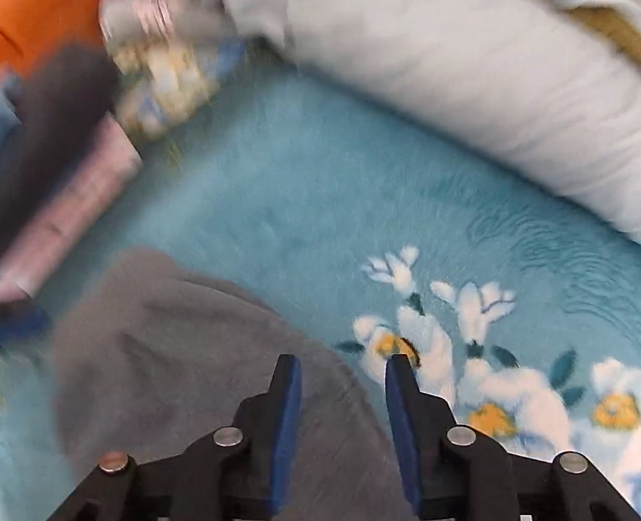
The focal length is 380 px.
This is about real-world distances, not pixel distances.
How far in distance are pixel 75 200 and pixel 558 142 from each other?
41.3 centimetres

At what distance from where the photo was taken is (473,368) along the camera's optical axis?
0.657 feet

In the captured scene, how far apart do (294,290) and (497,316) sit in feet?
0.44

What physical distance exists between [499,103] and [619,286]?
14.1 cm

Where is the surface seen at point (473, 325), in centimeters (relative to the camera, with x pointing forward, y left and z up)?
(21.1, -9.1, -3.9)

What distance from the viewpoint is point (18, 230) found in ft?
0.94

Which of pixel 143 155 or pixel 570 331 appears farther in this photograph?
pixel 143 155

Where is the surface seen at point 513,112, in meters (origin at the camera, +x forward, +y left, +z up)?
(0.202, -0.120, 0.094)

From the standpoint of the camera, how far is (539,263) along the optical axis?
0.21m

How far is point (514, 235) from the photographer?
0.22m

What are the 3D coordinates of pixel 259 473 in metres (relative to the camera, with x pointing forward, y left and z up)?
(0.068, 0.013, -0.043)

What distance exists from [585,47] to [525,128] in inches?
4.12

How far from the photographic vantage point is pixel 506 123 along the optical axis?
20.3 cm

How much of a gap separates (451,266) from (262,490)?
197 mm

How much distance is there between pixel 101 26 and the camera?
512 millimetres

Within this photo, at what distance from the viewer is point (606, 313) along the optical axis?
7.12 inches

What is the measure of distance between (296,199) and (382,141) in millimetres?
82

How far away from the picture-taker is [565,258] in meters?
0.20

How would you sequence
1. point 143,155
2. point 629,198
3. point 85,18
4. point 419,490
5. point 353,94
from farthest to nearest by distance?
point 85,18 > point 143,155 > point 353,94 > point 629,198 > point 419,490

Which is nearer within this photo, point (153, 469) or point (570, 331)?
point (153, 469)

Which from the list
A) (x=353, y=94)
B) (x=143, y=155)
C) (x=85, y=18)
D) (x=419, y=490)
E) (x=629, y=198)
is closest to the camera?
(x=419, y=490)

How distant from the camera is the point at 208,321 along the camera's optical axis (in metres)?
0.22

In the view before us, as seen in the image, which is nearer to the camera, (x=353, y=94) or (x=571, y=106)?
(x=571, y=106)
